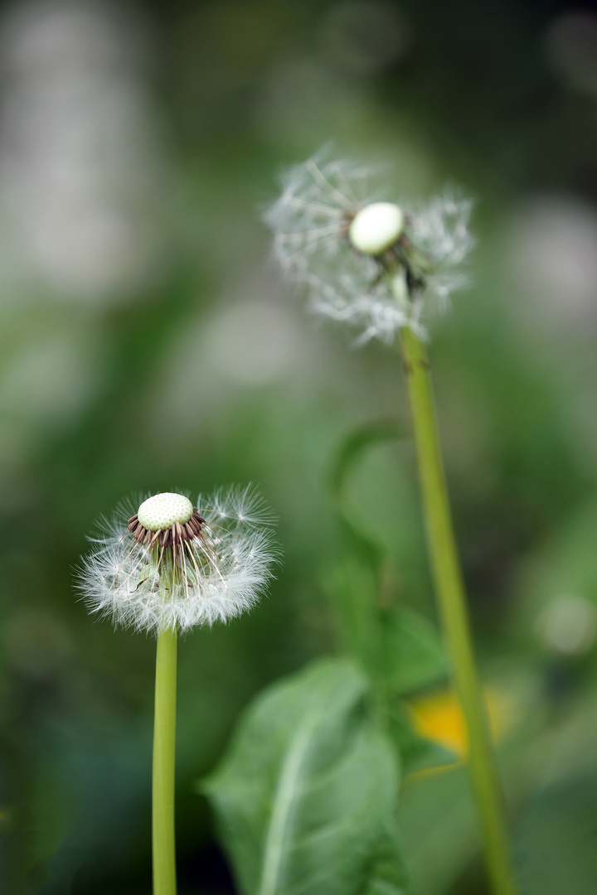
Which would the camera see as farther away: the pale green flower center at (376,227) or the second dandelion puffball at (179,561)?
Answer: pale green flower center
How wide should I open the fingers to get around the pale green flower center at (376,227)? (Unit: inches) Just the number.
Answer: 0.5
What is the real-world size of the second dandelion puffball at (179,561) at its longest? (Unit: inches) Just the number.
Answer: 1.3
